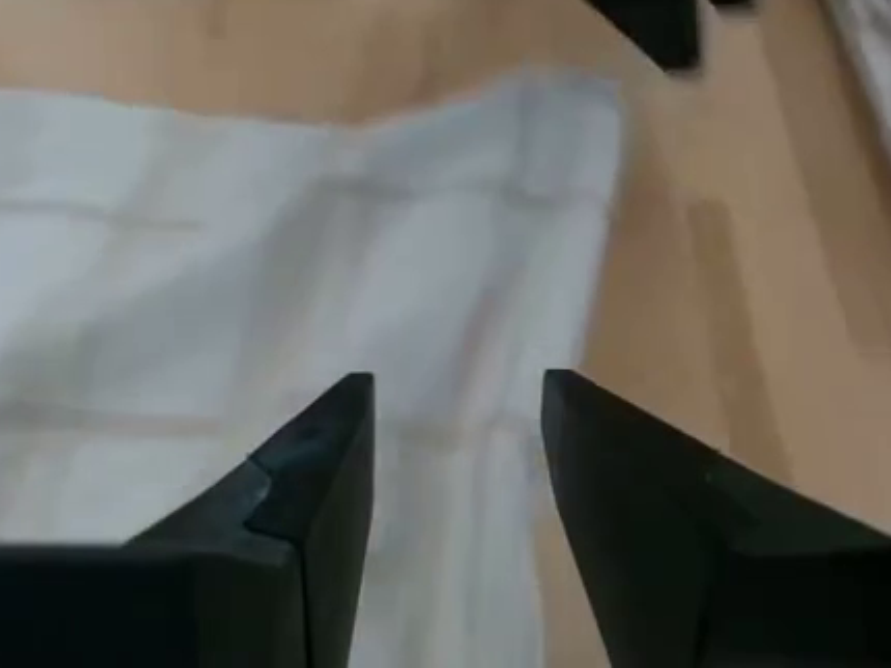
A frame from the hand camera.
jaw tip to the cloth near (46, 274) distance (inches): 6
